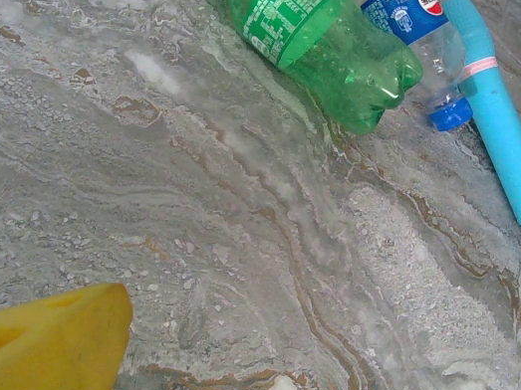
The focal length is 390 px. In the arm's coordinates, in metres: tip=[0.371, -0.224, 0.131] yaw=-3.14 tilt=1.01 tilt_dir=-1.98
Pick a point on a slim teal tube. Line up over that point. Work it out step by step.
Slim teal tube: pixel (498, 116)
Where the gripper would land: (193, 322)
Gap right in the image ≈ 0.216 m
Gap up in the image ≈ 0.161 m
Image right, in the arm's axes = (cos(yaw), sin(yaw)) = (cos(-3.14), sin(-3.14)) = (-1.000, -0.002)
Image up, in the arm's axes = (-sin(yaw), cos(yaw)) = (0.002, -1.000)
Move = gap right · image right + gap up · image up = 0.216 · (-1.000, -0.002) + 0.161 · (0.002, -1.000) = (-0.216, -0.161) m
New position = tip + move = (0.371, -0.224) + (-0.216, -0.161) = (0.155, -0.385) m
Length of the move = √((-0.216)² + (-0.161)²) = 0.269 m
Lined up before moving (within 0.02 m)? 0.269 ≥ 0.02, so no
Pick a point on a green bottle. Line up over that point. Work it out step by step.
Green bottle: pixel (314, 27)
Where the gripper would land: (193, 322)
Gap right in the image ≈ 0.028 m
Gap up in the image ≈ 0.147 m
Image right, in the arm's axes = (cos(yaw), sin(yaw)) = (cos(-3.14), sin(-3.14)) = (-1.000, -0.002)
Image up, in the arm's axes = (-sin(yaw), cos(yaw)) = (0.002, -1.000)
Move = gap right · image right + gap up · image up = 0.028 · (-1.000, -0.002) + 0.147 · (0.002, -1.000) = (-0.028, -0.147) m
New position = tip + move = (0.371, -0.224) + (-0.028, -0.147) = (0.343, -0.371) m
Length of the move = √((-0.028)² + (-0.147)²) = 0.150 m
Lined up before moving (within 0.02 m)? 0.150 ≥ 0.02, so no
